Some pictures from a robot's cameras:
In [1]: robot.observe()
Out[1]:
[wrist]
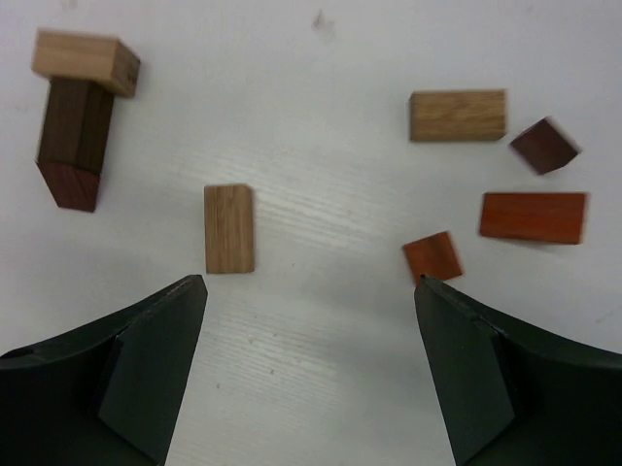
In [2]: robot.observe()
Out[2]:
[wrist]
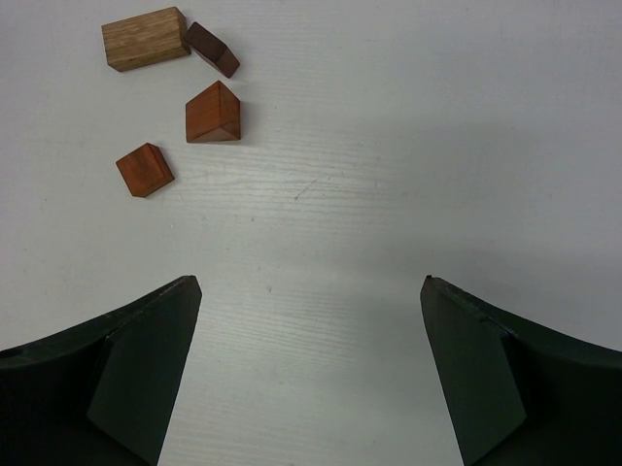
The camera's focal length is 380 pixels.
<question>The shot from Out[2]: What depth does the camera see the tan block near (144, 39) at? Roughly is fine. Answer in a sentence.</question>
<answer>Seen from the camera, the tan block near (144, 39) lies at a depth of 11 in.</answer>
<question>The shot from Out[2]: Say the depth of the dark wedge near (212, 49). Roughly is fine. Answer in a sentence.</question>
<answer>The scene depth at the dark wedge near (212, 49) is 10 in.</answer>
